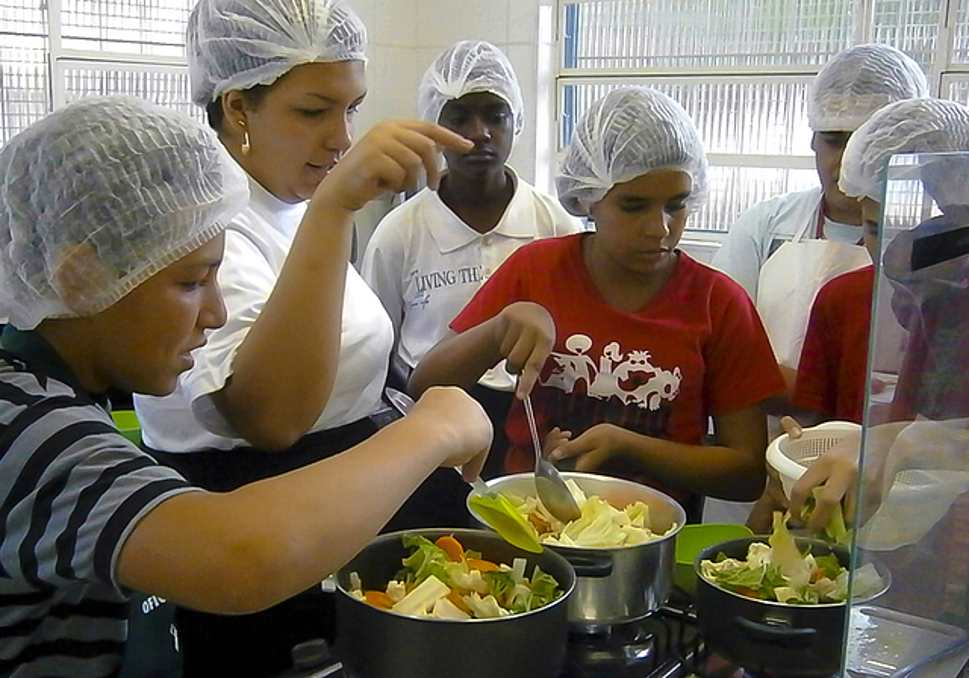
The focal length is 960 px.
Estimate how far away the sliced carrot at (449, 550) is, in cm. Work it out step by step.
Endpoints: (440, 537), (463, 559)
True size ≈ 3.0 cm
Size in the image = √((463 − 440)² + (559 − 537)²) = 32 px
Distance from the camera = focal length × true size / size in the image = 960 × 3.0 / 32 = 90.0 cm
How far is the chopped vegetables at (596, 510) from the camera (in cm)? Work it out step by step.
Endpoints: (521, 515), (675, 523)
True size ≈ 15.9 cm
Size in the image = √((675 − 521)² + (523 − 515)²) = 154 px
Distance from the camera = focal length × true size / size in the image = 960 × 15.9 / 154 = 99.1 cm
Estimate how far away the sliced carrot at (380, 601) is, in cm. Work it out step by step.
Endpoints: (364, 595), (393, 602)
True size ≈ 2.7 cm
Size in the image = √((393 − 364)² + (602 − 595)²) = 30 px
Distance from the camera = focal length × true size / size in the image = 960 × 2.7 / 30 = 86.4 cm
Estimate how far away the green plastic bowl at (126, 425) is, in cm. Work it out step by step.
Endpoints: (125, 410), (137, 444)
True size ≈ 6.7 cm
Size in the image = √((137 − 125)² + (444 − 410)²) = 36 px
Distance from the camera = focal length × true size / size in the image = 960 × 6.7 / 36 = 178.7 cm
